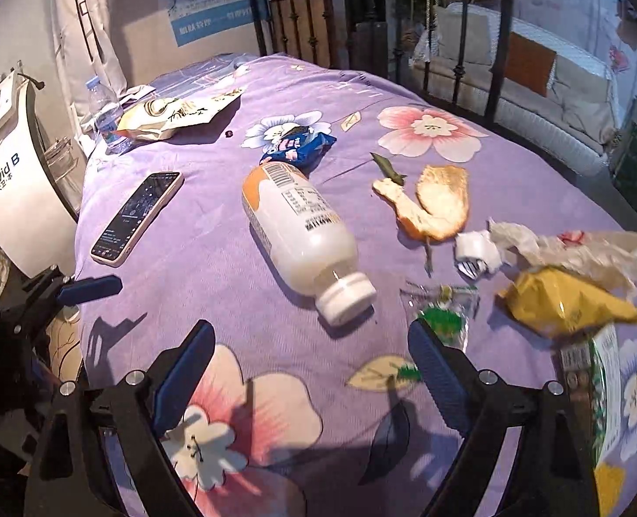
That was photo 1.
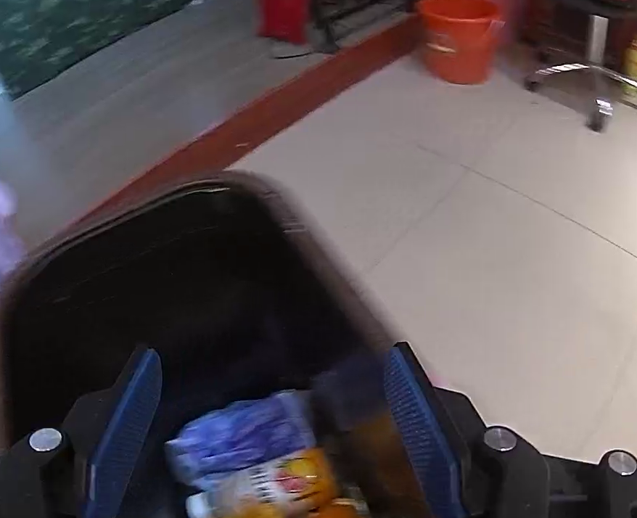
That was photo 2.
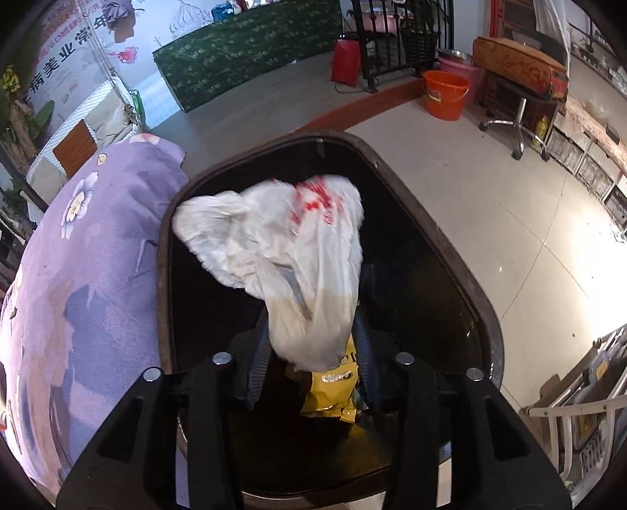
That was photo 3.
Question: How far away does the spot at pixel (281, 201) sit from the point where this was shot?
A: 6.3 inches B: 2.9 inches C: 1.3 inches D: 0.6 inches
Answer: A: 6.3 inches

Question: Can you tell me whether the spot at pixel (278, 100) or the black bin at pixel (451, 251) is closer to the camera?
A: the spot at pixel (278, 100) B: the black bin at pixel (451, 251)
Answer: B: the black bin at pixel (451, 251)

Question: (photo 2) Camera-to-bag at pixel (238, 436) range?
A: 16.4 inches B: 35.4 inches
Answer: A: 16.4 inches

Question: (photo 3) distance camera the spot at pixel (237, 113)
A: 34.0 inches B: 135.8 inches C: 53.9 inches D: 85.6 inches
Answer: C: 53.9 inches

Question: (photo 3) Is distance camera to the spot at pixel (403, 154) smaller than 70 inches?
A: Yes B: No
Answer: A: Yes

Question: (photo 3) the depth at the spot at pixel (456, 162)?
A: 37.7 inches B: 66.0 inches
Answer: A: 37.7 inches

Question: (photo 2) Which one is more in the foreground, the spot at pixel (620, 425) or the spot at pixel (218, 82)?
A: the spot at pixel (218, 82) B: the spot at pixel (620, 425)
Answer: B: the spot at pixel (620, 425)

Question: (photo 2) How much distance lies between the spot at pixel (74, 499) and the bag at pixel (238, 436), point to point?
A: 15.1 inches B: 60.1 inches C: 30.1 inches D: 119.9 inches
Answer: A: 15.1 inches

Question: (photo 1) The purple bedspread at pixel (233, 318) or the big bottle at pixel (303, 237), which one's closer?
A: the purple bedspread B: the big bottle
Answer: B: the big bottle

